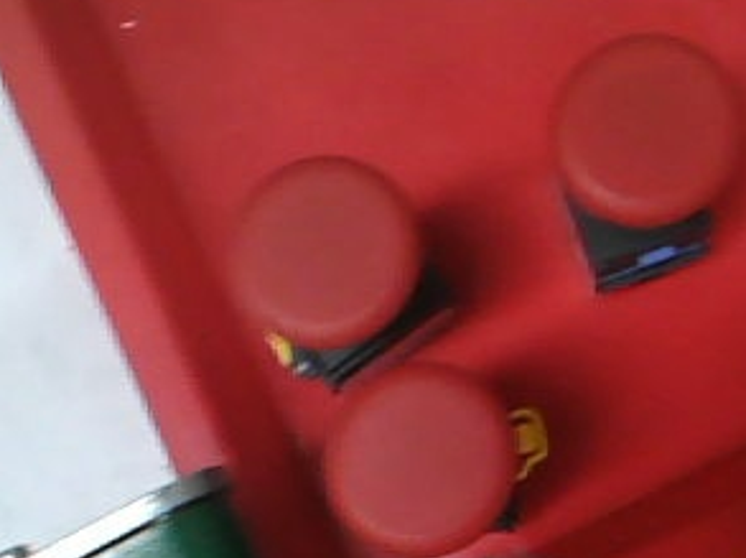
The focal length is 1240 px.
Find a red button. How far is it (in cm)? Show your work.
Location: (647, 121)
Edge pixels: (646, 36), (646, 228)
Apparent size = 228 - 36 = 192 px
Real size ≈ 3.8 cm
Depth = focal length × real size / apparent size = 1240 × 3.8 / 192 = 24.5 cm
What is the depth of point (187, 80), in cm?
32.4
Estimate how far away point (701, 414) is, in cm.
31.2
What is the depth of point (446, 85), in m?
0.322
